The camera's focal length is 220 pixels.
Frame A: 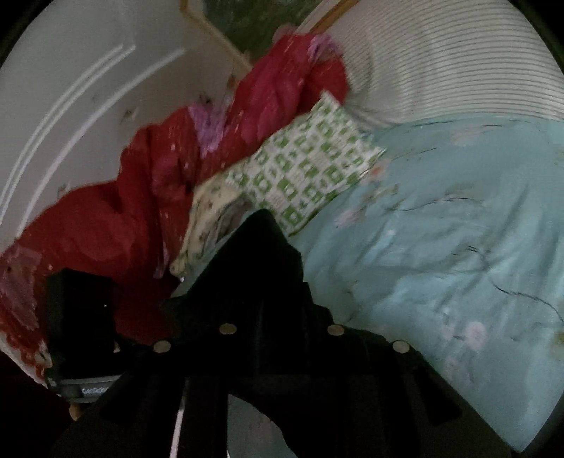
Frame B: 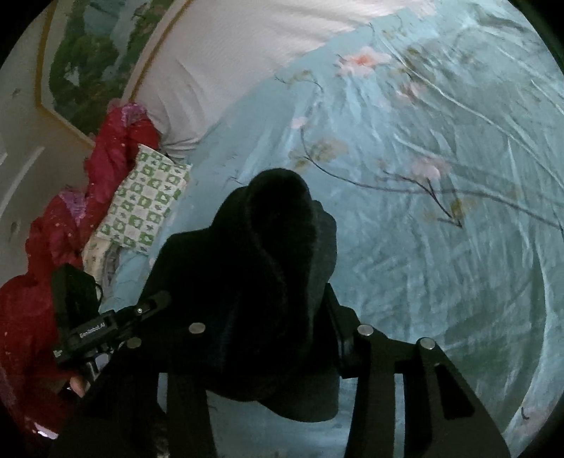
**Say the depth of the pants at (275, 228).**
Around 10.3 centimetres

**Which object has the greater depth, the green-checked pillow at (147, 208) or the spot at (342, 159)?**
The green-checked pillow at (147, 208)

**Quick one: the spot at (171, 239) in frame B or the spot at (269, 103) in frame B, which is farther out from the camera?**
The spot at (269, 103) in frame B

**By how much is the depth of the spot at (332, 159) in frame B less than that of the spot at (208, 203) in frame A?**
30.6 centimetres

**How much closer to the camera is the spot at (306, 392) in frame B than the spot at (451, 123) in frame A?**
22.5 centimetres

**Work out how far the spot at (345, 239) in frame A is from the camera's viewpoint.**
Around 37.3 centimetres

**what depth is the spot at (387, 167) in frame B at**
Around 16.3 centimetres

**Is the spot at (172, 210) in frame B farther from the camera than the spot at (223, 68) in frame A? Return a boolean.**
False

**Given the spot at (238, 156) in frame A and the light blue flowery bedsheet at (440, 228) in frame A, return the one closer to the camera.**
The light blue flowery bedsheet at (440, 228) in frame A

